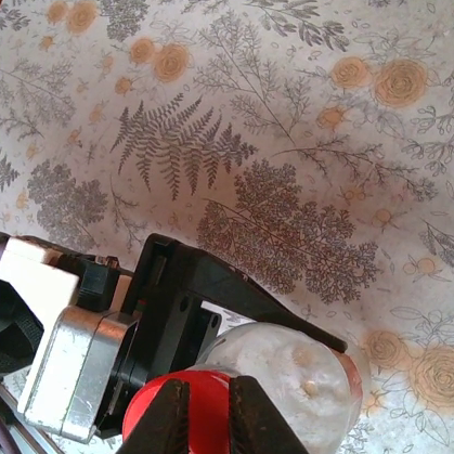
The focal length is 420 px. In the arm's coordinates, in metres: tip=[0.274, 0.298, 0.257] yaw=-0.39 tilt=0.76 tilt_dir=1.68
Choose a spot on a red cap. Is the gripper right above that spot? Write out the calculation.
Red cap: at (208, 428)
Spot straight below the gripper: (228, 391)
Offset right in the image ≈ -0.004 m
Offset up in the image ≈ -0.008 m
Image right, in the arm's axes = (cos(yaw), sin(yaw)) = (cos(-0.39), sin(-0.39)) = (0.925, -0.380)
Image up, in the arm's axes = (-sin(yaw), cos(yaw)) = (0.380, 0.925)
Move = offset right × image right + offset up × image up = -0.004 × (0.925, -0.380) + (-0.008) × (0.380, 0.925) = (-0.007, -0.006) m
Goal = tip + move = (0.274, 0.298) + (-0.007, -0.006) = (0.267, 0.292) m
Length of the move = √((-0.007)² + (-0.006)²) = 0.009 m
Lined up (within 0.02 m)? 0.009 < 0.02, so yes
